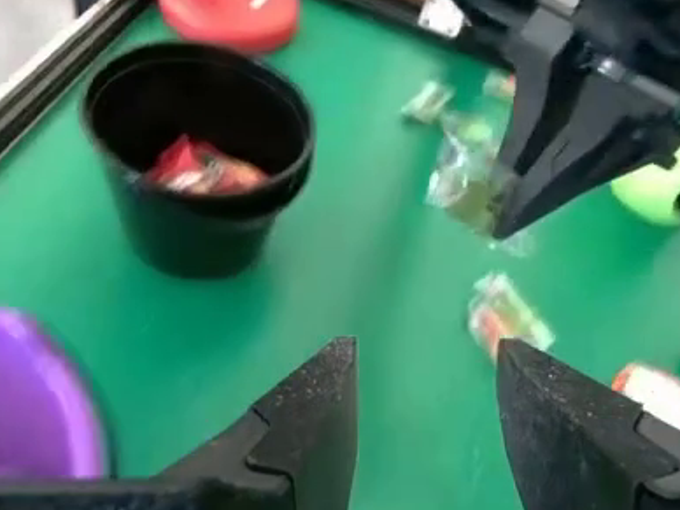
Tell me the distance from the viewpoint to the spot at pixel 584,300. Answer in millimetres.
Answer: 502 millimetres, roughly.
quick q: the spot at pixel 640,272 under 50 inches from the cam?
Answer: Yes
